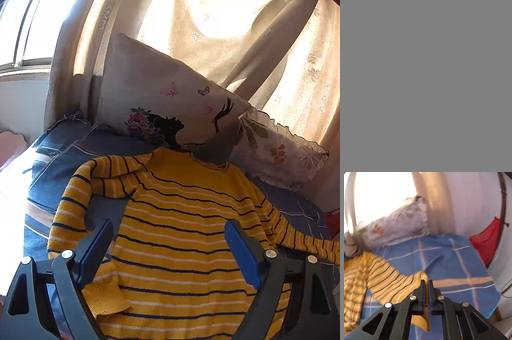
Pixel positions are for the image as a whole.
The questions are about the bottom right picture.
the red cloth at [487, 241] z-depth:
44 cm
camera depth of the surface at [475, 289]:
20 cm
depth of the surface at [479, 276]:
23 cm
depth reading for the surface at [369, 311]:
16 cm
